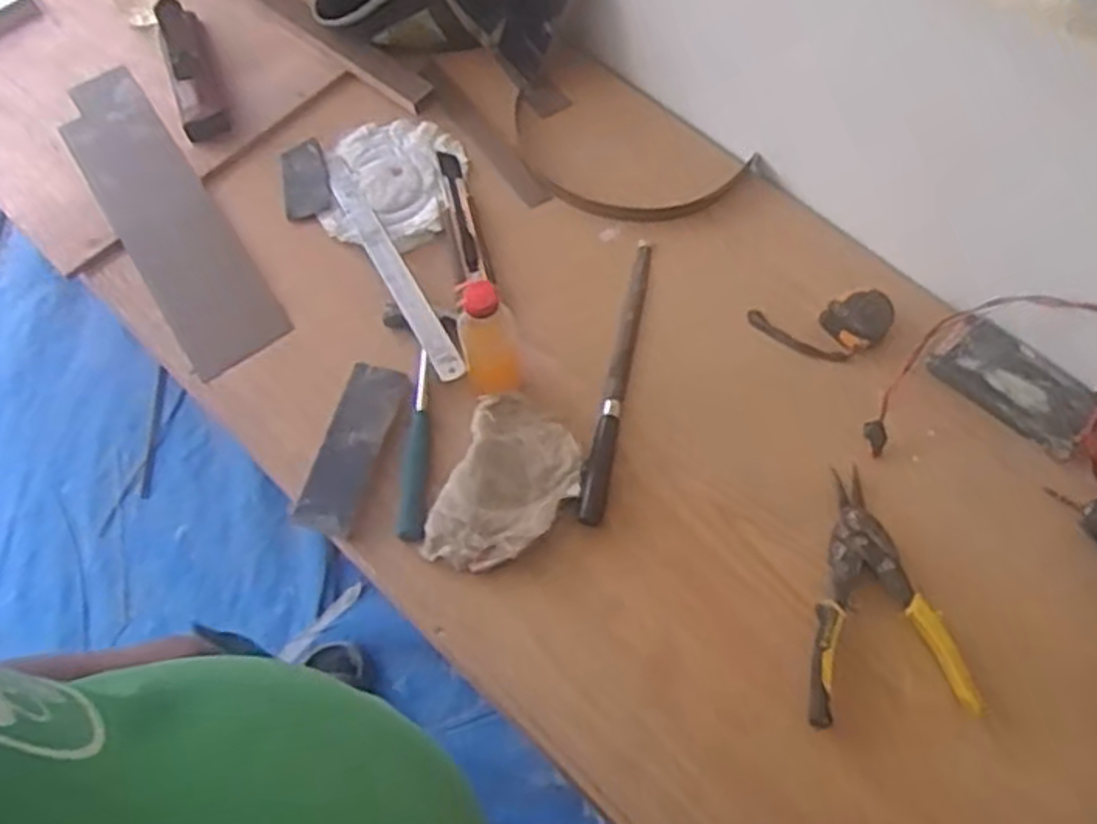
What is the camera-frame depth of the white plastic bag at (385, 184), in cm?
107.6
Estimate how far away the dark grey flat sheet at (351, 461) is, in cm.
92.2
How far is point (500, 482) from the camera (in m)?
0.88
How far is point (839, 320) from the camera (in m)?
0.94
